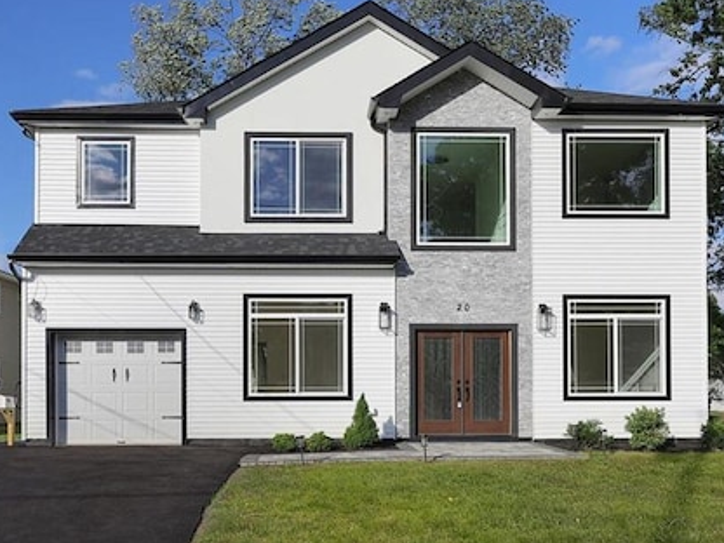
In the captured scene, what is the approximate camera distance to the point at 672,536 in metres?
7.94

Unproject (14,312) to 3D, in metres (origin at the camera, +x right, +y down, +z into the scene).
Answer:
(-12.05, 1.42, 28.37)

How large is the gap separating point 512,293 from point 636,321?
7.46 feet

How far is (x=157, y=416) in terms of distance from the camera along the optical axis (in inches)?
570

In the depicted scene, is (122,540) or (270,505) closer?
(122,540)

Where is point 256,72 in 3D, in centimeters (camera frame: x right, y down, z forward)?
(-193, -364, 1501)

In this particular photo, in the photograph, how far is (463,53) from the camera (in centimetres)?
1452

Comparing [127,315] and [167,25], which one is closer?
[127,315]

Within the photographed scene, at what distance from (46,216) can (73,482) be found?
6.24m

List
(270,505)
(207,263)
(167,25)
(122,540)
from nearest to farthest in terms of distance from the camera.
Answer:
(122,540) < (270,505) < (207,263) < (167,25)

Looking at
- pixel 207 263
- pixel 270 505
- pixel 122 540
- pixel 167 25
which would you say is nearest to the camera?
pixel 122 540

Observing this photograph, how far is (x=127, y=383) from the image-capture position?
47.6 ft

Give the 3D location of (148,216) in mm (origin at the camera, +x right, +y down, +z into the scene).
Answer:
(-3981, -1024, 15300)

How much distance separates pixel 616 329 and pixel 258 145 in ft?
24.0

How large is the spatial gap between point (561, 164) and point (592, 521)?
7922 mm

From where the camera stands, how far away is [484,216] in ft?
49.5

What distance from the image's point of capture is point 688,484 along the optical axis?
10.7 m

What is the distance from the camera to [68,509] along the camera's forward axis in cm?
910

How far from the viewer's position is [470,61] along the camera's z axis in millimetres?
14796

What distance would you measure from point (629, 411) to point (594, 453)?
158 cm

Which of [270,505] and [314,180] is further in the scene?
[314,180]

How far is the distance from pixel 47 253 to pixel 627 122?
10.5 meters

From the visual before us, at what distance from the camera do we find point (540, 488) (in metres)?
10.2
